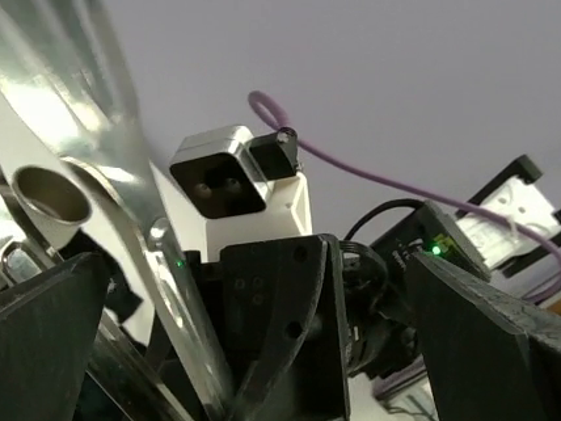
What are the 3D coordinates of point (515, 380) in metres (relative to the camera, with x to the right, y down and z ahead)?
(0.038, 0.027, 0.083)

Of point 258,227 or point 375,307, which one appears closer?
point 258,227

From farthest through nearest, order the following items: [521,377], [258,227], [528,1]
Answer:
[528,1]
[258,227]
[521,377]

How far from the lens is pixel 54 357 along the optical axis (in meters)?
0.112

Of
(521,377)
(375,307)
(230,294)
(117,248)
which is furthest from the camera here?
(117,248)

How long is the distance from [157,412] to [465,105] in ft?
2.245

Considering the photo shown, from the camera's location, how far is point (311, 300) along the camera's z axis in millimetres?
210

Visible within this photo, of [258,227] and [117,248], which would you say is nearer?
[258,227]

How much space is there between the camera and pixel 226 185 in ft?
0.865

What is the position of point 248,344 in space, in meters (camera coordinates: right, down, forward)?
(-0.015, 0.062, 0.238)

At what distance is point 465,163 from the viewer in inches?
30.52

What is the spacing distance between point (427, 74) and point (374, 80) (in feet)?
0.253

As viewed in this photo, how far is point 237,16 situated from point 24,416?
751 mm

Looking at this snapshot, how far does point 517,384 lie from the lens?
82 millimetres

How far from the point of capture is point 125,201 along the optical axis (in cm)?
14.4

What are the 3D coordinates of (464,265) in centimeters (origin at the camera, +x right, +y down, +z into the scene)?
(9.4, 2.8, 26.3)

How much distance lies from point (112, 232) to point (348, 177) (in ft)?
1.241

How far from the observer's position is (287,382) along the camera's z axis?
207mm

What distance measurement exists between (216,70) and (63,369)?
2.408 ft

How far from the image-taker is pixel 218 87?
81.1 cm

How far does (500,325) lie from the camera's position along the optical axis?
0.290ft

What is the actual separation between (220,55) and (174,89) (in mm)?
95

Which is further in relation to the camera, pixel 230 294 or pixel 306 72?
pixel 306 72
